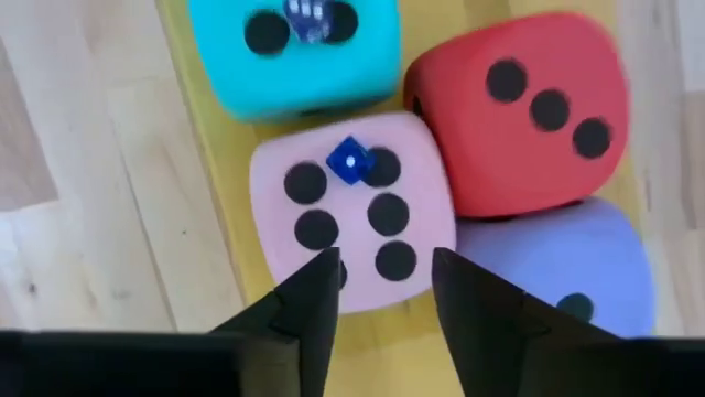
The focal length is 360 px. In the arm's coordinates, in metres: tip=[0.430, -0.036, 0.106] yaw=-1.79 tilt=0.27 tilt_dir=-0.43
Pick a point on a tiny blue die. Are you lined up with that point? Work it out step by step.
Tiny blue die: pixel (349, 162)
Where the gripper would land: (377, 239)
Gap right in the image ≈ -0.012 m
Gap up in the image ≈ 0.030 m
Image right, in the arm's axes = (cos(yaw), sin(yaw)) = (cos(-1.79), sin(-1.79)) = (-0.217, -0.976)
Image up, in the arm's axes = (-sin(yaw), cos(yaw)) = (0.976, -0.217)
Move = gap right × image right + gap up × image up = -0.012 × (-0.217, -0.976) + 0.030 × (0.976, -0.217) = (0.032, 0.005) m
Target = tip + move = (0.430, -0.036) + (0.032, 0.005) = (0.462, -0.031) m
Distance to move = √(0.032² + 0.005²) = 0.032 m
Lined up (within 0.02 m)? 0.032 ≥ 0.02, so no
